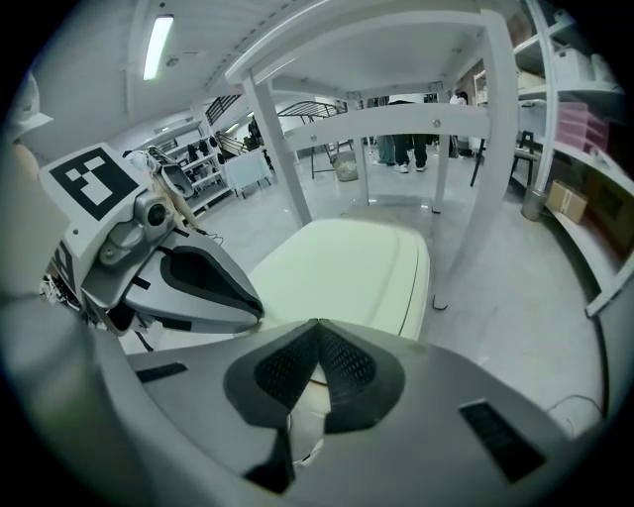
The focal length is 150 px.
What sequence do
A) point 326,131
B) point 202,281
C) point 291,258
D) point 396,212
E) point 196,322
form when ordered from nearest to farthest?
1. point 196,322
2. point 202,281
3. point 291,258
4. point 326,131
5. point 396,212

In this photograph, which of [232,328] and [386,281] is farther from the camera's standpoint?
[386,281]

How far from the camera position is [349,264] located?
162mm

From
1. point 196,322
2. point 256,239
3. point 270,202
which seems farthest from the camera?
point 270,202

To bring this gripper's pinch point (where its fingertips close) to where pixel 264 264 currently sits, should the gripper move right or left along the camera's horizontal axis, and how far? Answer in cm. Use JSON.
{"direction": "left", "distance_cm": 7.0}

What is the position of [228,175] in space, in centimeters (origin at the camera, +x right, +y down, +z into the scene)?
(-147.3, -114.8, 202.9)

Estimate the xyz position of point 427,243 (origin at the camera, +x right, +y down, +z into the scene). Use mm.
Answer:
(566, -24, 695)

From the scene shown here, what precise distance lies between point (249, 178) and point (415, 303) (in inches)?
107.57

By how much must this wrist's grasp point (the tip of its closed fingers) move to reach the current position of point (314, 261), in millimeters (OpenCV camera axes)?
(0, -36, 73)

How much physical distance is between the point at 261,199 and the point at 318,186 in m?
0.870

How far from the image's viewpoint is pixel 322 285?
0.507 ft

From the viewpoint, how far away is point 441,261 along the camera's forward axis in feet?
1.925

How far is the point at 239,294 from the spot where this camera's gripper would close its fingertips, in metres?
0.068

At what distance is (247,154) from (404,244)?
2.708 meters

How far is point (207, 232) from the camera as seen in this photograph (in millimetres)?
1689

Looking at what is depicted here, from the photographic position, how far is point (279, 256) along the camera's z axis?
0.655ft

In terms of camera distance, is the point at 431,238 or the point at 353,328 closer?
the point at 353,328

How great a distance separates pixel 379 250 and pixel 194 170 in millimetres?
4296

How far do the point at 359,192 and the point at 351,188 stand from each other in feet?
0.506

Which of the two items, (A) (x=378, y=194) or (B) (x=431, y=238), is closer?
(B) (x=431, y=238)

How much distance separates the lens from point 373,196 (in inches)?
48.37

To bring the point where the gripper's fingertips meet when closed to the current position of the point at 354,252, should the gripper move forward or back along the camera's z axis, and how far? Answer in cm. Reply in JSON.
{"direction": "forward", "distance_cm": 6.6}

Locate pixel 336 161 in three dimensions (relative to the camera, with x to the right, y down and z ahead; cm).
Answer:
(19.0, -104.8, 167.4)

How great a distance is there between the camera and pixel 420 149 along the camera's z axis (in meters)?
1.321

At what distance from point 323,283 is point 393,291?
75 millimetres

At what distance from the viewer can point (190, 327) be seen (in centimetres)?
7.6

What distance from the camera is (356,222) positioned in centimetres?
21.5
